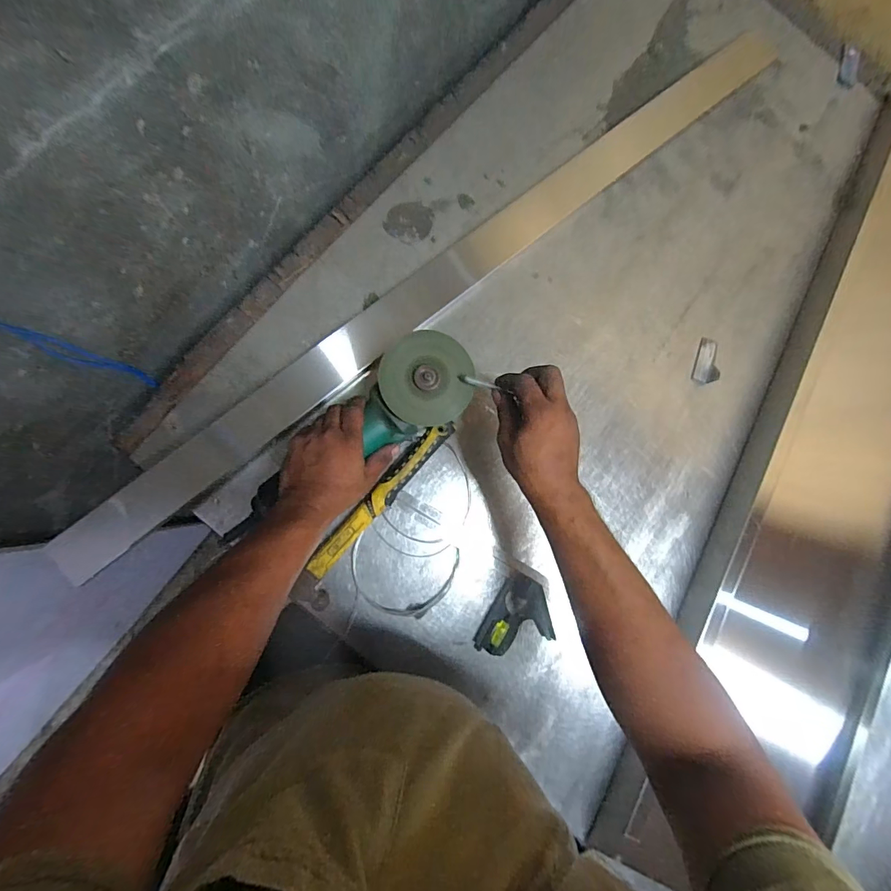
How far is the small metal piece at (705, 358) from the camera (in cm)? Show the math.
Edge pixels: (711, 339), (701, 385)
Actual size across the line of sight ≈ 6.6 cm
Size in pixels = √((711 - 701)² + (385 - 339)²) = 47 px
Focal length ≈ 430 px
Distance from the camera = focal length · actual size / size in pixels = 430 · 6.6 / 47 = 60.4 cm
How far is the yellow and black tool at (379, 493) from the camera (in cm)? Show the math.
Edge pixels: (448, 424), (311, 577)
Actual size across the line of sight ≈ 25.1 cm
Size in pixels = √((448 - 311)² + (577 - 424)²) = 205 px
Distance from the camera = focal length · actual size / size in pixels = 430 · 25.1 / 205 = 52.6 cm
